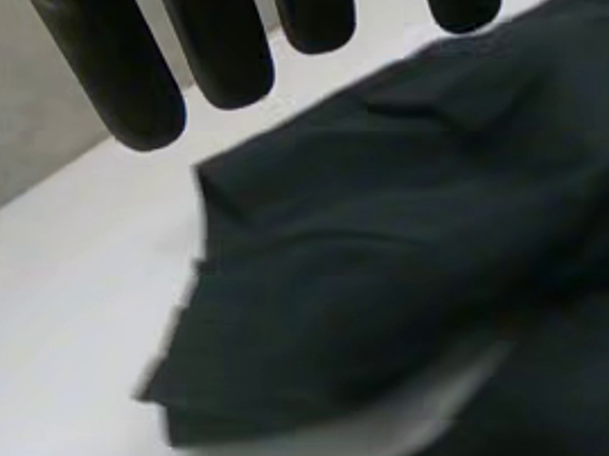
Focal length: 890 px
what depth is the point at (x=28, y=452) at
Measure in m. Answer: 0.392 m.
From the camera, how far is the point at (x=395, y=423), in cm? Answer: 29.0 cm.
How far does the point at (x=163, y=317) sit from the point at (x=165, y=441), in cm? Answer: 9.0 cm.
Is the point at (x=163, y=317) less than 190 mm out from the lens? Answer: No.
